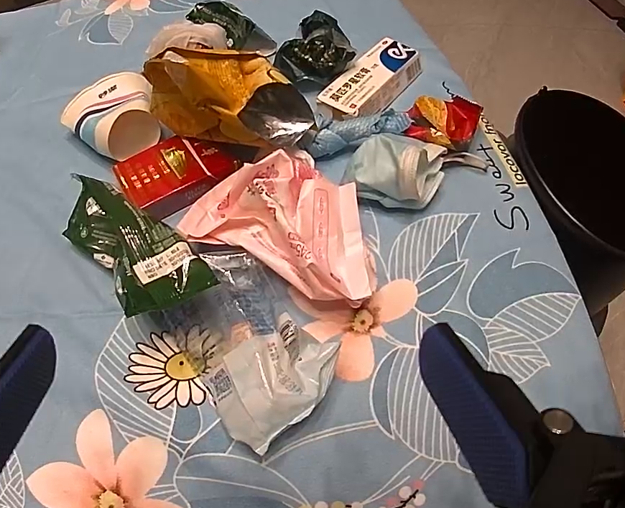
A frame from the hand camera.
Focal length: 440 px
Q: Tell me the distance between the camera and the surface at (365, 359). A rough figure will do. Reply in plain English.
A: The distance between the lens and the surface at (365, 359) is 28 cm.
Q: Which sits closer to the camera, the surface at (322, 445) or the surface at (407, 270), in this frame? Reply in plain English.
A: Comparing the surface at (322, 445) with the surface at (407, 270), the nearer to the camera is the surface at (322, 445).
Q: How far does the surface at (77, 37) lie from the point of view of this shot? A rough figure will do. Reply in plain English.
A: The z-distance from the camera to the surface at (77, 37) is 46 cm.
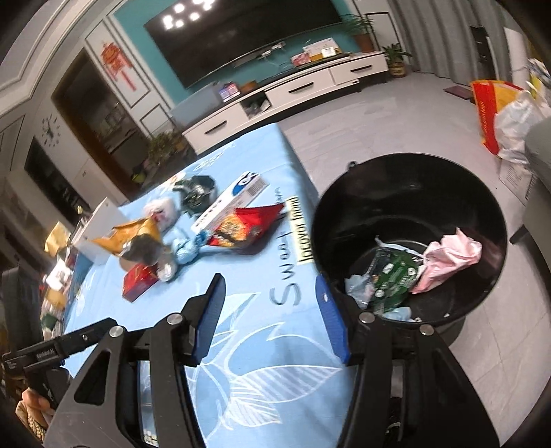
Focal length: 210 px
Q: Tell me the distance between the camera and the surface at (286, 192). A rough figure will do. Reply in plain English.
A: The distance between the lens and the surface at (286, 192) is 30 cm.
Q: Which sits closer to the camera, the surface at (355, 254) or the surface at (420, 78), in this frame? Reply in plain English.
A: Comparing the surface at (355, 254) with the surface at (420, 78), the nearer to the camera is the surface at (355, 254).
Q: How far does the surface at (146, 183) lie from the point of view of this shot? A rough figure will do. Reply in plain English.
A: The z-distance from the camera to the surface at (146, 183) is 278 cm.
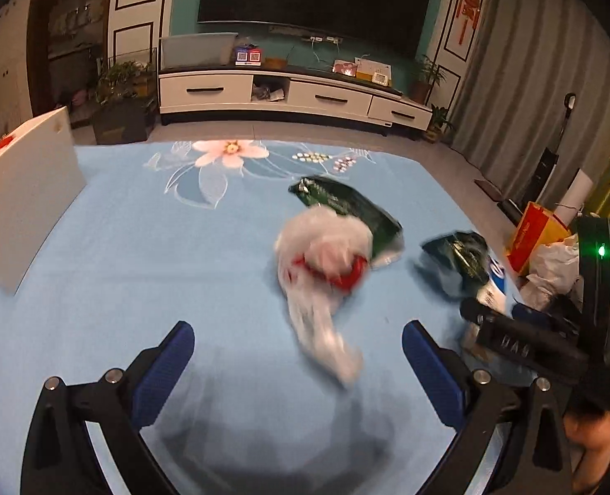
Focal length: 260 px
Q: Tell me the distance between the camera and the surface at (242, 244). A rough figure will do. Reply in plain English.
A: The distance between the lens and the surface at (242, 244) is 22 cm.
Q: Which sits closer to the camera, the surface at (124, 102) or the surface at (446, 106), in this frame? Reply in plain English.
A: Comparing the surface at (124, 102) with the surface at (446, 106), the nearer to the camera is the surface at (124, 102).
Q: How far does the surface at (206, 267) lie from the point of view of this shot? A rough figure will do. Reply in plain English.
A: The z-distance from the camera to the surface at (206, 267) is 20 cm.
